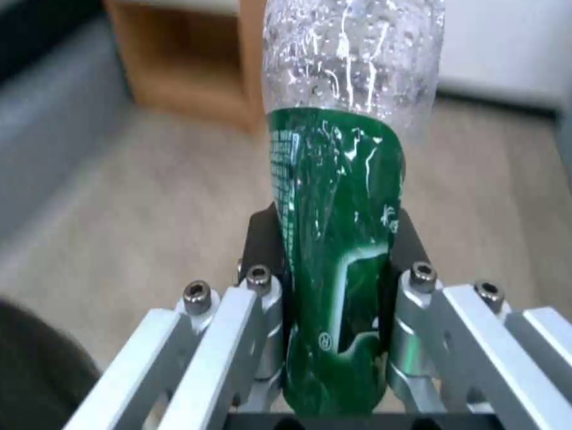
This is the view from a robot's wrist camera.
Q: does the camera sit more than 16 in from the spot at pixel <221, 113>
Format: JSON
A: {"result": true}
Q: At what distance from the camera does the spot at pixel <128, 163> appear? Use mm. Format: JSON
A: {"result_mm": 831}
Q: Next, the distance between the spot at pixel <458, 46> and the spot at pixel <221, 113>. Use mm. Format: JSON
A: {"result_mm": 683}
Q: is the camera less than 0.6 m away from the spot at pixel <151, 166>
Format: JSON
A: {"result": false}
